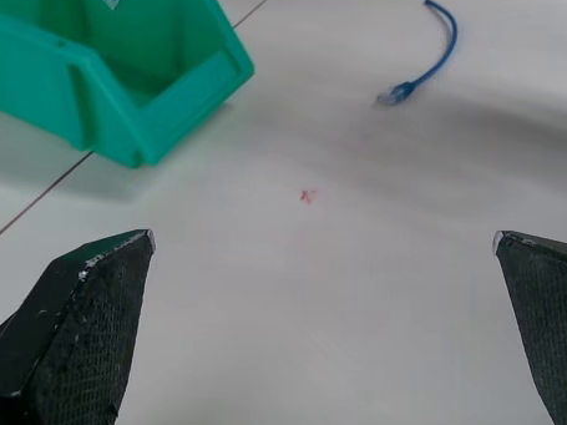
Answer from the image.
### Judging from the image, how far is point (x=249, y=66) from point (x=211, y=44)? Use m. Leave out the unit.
0.029

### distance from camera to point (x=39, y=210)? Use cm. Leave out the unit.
25.6

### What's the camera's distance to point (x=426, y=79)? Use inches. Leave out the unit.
15.6

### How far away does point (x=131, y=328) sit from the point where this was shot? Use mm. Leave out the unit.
86

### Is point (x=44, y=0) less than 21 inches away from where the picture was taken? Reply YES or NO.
YES

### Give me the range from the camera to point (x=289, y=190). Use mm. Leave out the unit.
283

